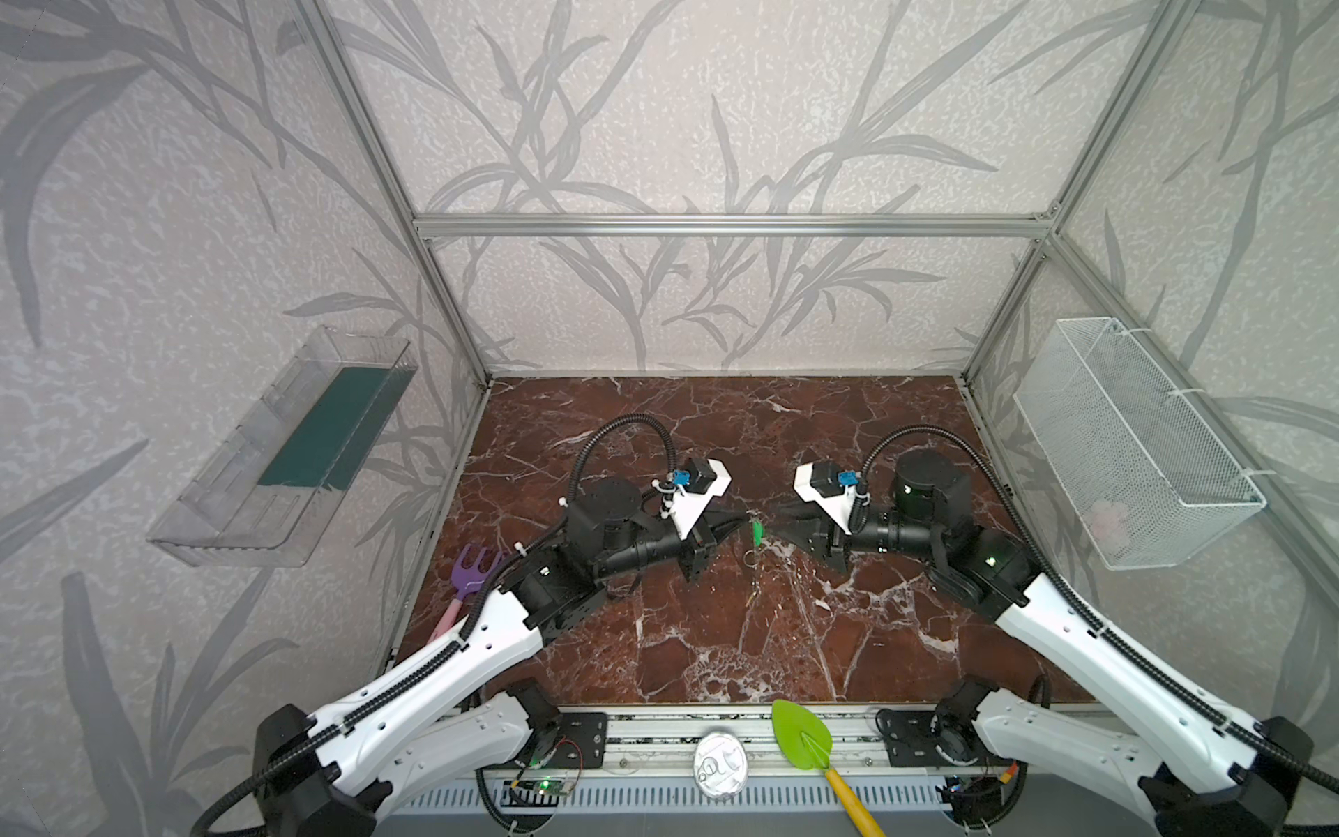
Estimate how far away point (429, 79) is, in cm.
79.2
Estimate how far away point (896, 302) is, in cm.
113.6
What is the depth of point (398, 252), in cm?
95.0
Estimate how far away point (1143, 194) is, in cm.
80.2
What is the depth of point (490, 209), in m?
0.953
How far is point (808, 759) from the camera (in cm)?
73.2
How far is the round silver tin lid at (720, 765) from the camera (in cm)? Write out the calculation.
Edges: (694, 765), (747, 765)
Physical size ≈ 7.2 cm
Size in pixels = 747 − 694 = 53 px
Focal length ≈ 510 px
Depth = focal length × physical size ÷ size in pixels = 510 × 7.2 ÷ 53 = 69.3 cm
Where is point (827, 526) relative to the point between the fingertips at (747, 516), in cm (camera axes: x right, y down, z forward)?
8.6, 0.0, -6.6
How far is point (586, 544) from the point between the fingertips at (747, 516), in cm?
22.5
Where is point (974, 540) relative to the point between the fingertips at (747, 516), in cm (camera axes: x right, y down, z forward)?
22.6, 0.3, -11.9
